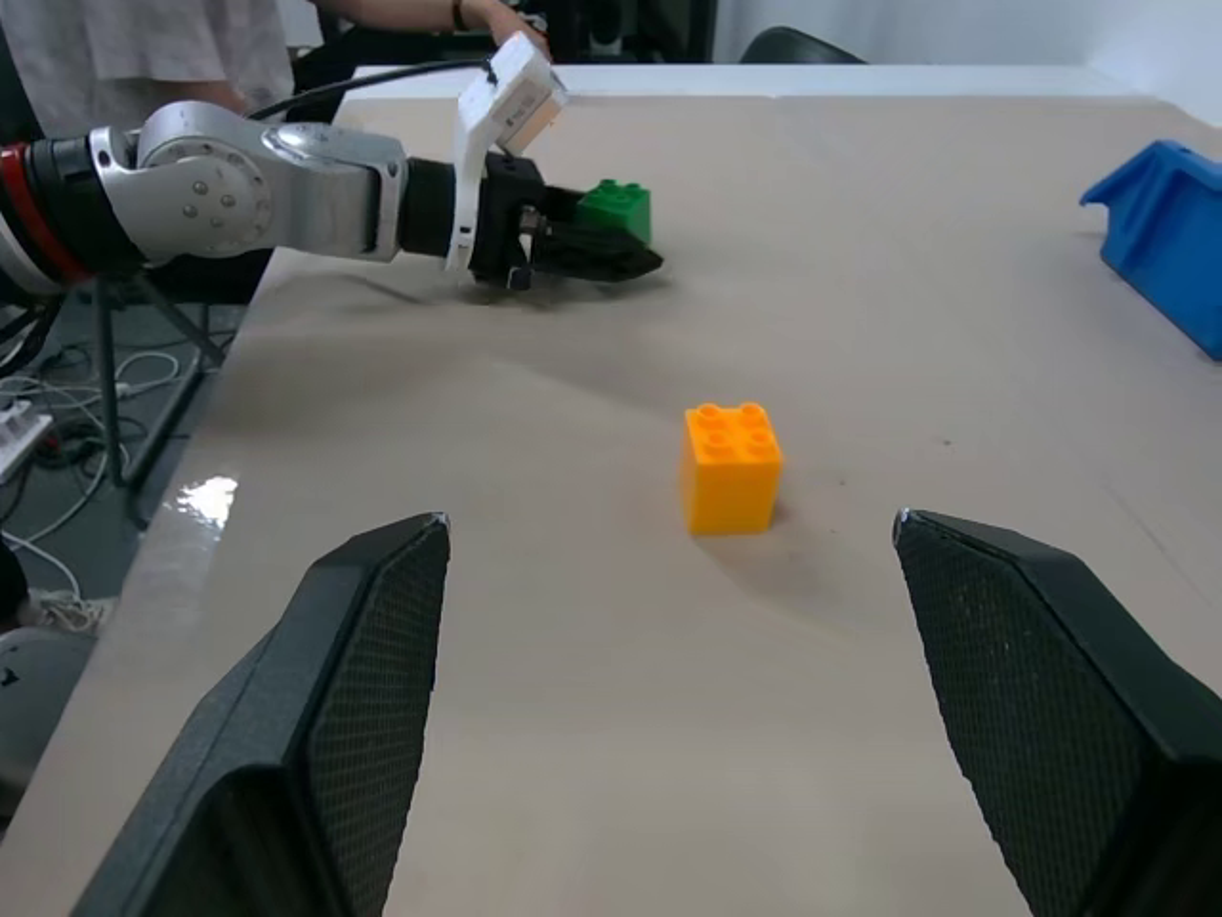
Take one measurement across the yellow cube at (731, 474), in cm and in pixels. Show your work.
Physical size ≈ 4.3 cm
Edge pixels: (731, 409), (731, 533)
Apparent size = 533 - 409 = 124 px
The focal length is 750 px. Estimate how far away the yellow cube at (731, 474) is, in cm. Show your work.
Depth = focal length * physical size / apparent size = 750 * 4.3 / 124 = 26.0 cm
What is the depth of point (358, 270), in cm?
41.7
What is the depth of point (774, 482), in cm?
24.2
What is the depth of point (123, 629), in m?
0.24
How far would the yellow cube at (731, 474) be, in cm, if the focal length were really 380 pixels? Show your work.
Depth = focal length * physical size / apparent size = 380 * 4.3 / 124 = 13.2 cm
